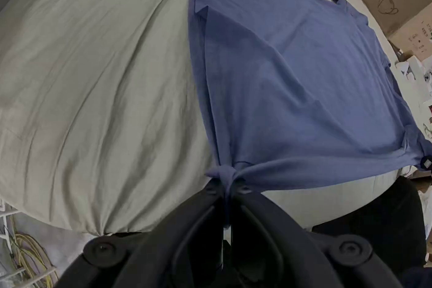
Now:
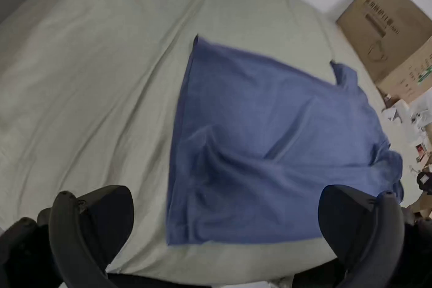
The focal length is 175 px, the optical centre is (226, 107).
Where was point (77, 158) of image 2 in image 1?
[78, 114]
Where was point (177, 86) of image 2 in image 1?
[176, 29]
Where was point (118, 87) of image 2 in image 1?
[115, 39]
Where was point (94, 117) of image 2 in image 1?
[94, 70]
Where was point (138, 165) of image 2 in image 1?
[140, 110]
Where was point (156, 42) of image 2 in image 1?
out of view
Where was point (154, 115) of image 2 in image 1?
[154, 59]
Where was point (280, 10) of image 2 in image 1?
out of view
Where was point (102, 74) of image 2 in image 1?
[100, 30]
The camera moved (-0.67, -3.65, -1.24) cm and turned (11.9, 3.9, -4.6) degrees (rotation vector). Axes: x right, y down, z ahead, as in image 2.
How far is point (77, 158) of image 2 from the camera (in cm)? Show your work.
Same point in image 1: (78, 114)
Lens distortion: too large to triangulate
Estimated depth ≈ 15.4 cm
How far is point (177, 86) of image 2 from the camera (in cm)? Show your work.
Same point in image 1: (176, 29)
Lens distortion: too large to triangulate
Estimated depth ≈ 25.6 cm
